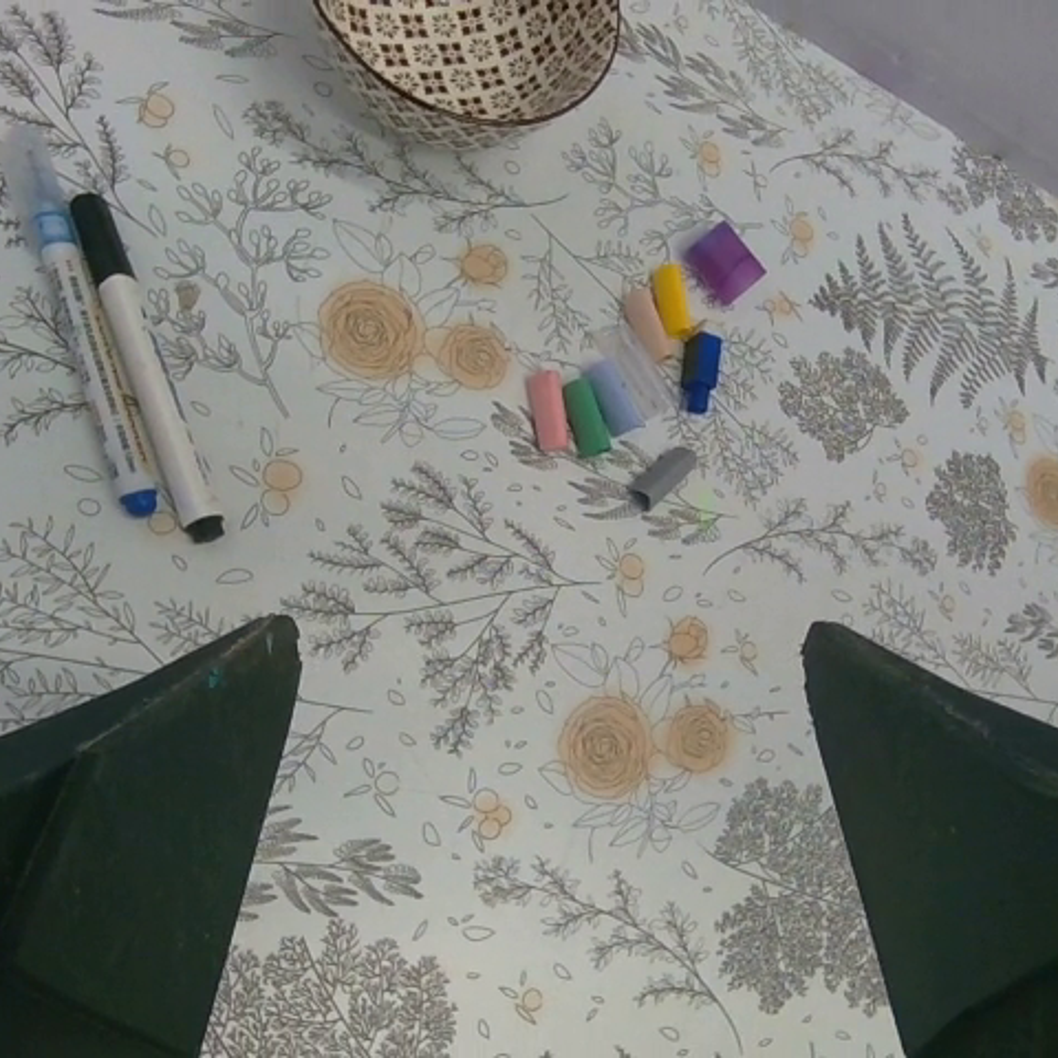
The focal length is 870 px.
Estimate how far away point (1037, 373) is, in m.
0.46
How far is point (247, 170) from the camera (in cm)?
31.6
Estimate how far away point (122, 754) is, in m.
0.09
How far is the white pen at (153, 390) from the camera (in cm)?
28.8
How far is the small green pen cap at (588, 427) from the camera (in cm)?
34.8
